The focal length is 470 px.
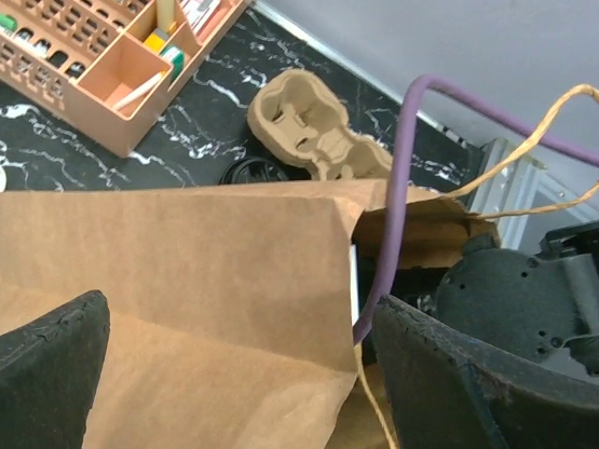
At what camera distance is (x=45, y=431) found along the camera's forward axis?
93mm

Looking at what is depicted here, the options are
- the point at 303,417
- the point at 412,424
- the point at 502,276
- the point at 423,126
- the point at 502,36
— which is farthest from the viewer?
the point at 423,126

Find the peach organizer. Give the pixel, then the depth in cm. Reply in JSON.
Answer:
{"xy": [67, 33], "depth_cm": 52.6}

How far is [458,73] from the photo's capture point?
2.231ft

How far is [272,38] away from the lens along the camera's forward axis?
659 millimetres

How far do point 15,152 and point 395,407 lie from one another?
0.501m

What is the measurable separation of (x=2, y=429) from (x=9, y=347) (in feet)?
0.056

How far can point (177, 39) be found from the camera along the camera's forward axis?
1.761 ft

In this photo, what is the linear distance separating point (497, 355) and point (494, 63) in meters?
0.638

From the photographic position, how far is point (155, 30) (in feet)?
1.734

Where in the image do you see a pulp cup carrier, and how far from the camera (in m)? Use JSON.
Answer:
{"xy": [313, 124], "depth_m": 0.593}

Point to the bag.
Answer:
(152, 271)

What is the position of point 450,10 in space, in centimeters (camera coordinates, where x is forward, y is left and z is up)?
(61.2, -18.5, 26.6)

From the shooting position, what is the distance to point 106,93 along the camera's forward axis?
517 millimetres

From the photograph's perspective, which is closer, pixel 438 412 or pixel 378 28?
pixel 438 412

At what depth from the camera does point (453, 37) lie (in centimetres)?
63.8

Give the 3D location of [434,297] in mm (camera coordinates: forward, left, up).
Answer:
(237, -65, -36)

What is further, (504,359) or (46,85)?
(46,85)

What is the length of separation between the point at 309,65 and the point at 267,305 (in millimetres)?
546

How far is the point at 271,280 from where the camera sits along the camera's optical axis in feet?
0.597
